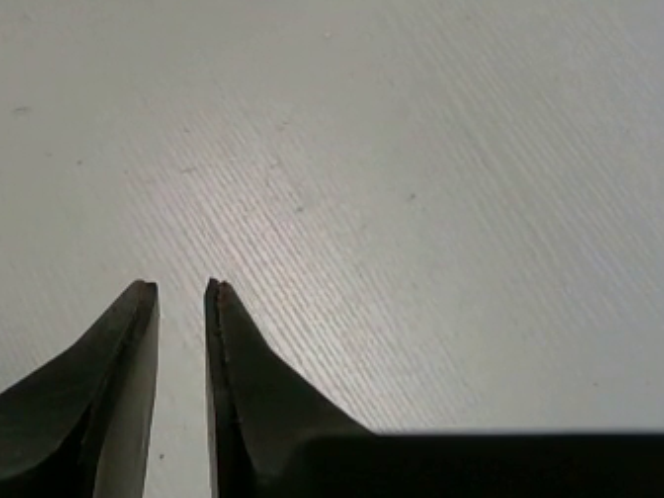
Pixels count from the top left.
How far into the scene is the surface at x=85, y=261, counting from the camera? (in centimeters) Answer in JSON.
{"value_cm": 33.5}
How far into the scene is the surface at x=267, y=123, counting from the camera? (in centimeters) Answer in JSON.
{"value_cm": 36.7}
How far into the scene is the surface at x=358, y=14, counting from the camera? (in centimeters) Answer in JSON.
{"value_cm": 39.0}
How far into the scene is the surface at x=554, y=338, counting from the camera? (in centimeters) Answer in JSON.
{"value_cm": 37.3}
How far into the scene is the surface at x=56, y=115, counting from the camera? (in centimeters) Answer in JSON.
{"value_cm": 34.7}
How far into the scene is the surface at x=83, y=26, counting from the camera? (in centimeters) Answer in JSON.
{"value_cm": 35.9}
